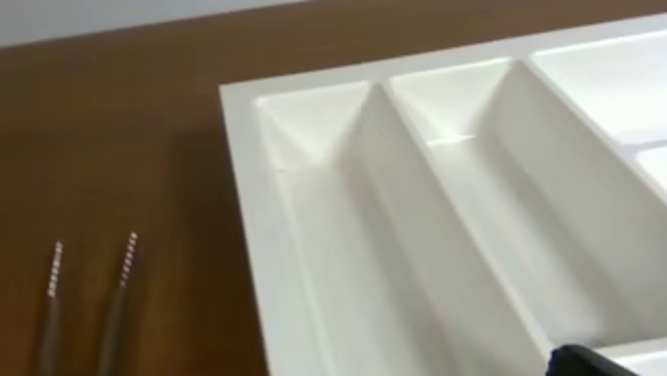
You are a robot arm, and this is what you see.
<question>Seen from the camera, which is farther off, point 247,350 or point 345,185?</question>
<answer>Comparing point 345,185 and point 247,350, the more distant object is point 345,185.</answer>
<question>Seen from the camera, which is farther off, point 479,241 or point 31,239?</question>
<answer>Comparing point 31,239 and point 479,241, the more distant object is point 31,239.</answer>
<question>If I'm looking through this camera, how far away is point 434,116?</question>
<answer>The camera sees point 434,116 at a depth of 40.2cm.</answer>
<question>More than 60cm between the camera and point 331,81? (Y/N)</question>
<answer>N</answer>
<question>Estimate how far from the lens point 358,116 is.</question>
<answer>The z-distance from the camera to point 358,116 is 39.1cm.</answer>
